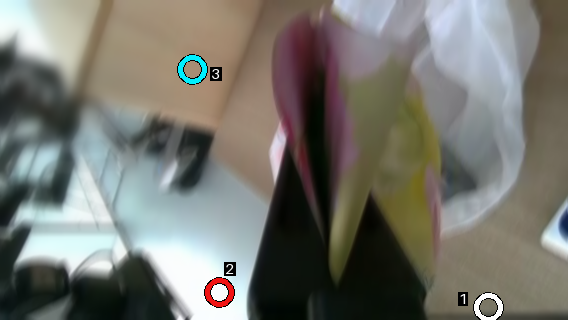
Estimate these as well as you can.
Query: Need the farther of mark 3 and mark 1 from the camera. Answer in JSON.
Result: {"result": "mark 3"}
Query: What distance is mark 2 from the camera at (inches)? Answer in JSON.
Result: {"result_in": 67.5}
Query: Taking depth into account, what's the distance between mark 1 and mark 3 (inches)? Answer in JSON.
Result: {"result_in": 22.1}
